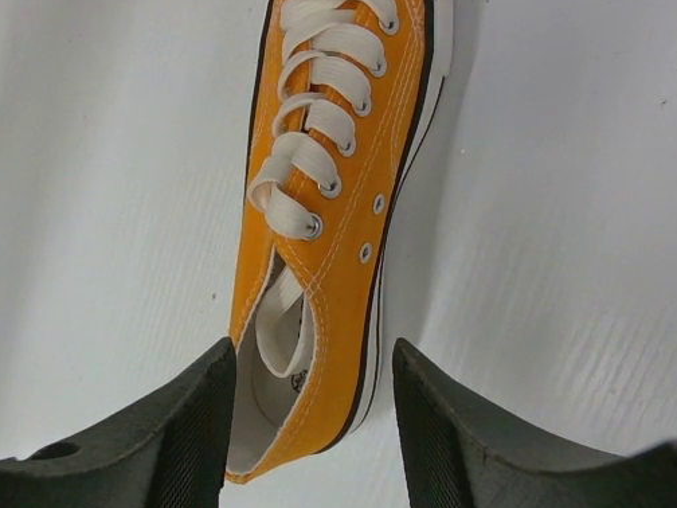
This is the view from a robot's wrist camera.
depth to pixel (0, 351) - 0.343 metres
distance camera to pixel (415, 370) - 0.116 metres
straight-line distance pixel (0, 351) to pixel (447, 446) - 0.361 metres
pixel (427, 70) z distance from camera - 0.211 metres
